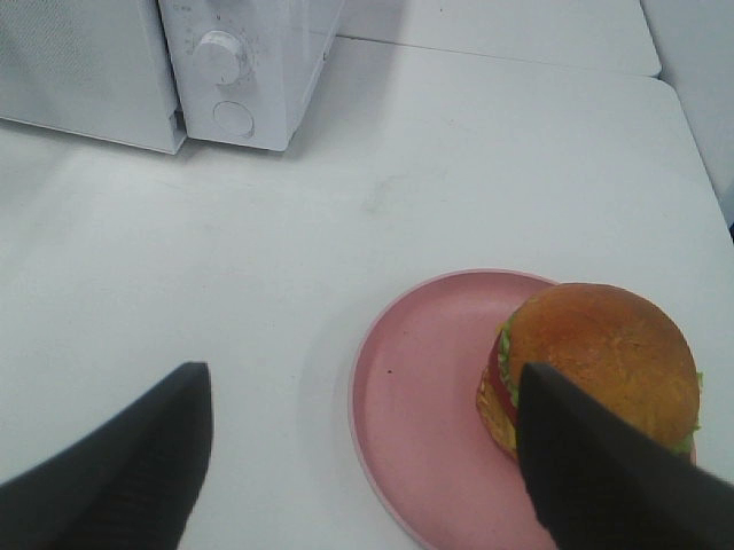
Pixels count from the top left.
Q1. gripper to the microwave at (229, 68) move?? left right up down fwd back
No need to be exact.
A1. 99 millimetres to the left / 47 millimetres up / 370 millimetres forward.

Q2. Is the pink plate at (424, 378) left or right of the gripper, and by how much? No need to be exact.
A2. 44 millimetres to the right.

Q3. How much more forward travel do the fingers need to be level with the pink plate at (424, 378)? No need to be exact.
A3. About 231 millimetres.

Q4. how far to the burger at (596, 361) from the fingertips
No need to be exact.
A4. About 220 millimetres.

